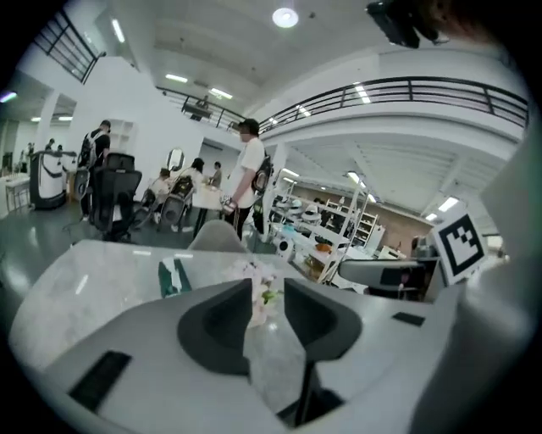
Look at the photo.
Of point [373, 174] and point [336, 241], the camera is closer to point [336, 241].
From the lens, point [311, 258] is about 263 cm away.
The estimated distance from point [311, 258] to point [168, 146] is 421 cm.
The vector from point [187, 146] to point [273, 274] has a length of 361 cm.
From point [373, 174] to point [336, 241] it is 290 cm.
Between point [187, 146] and point [273, 274], the one that lies farther from the camera is point [187, 146].
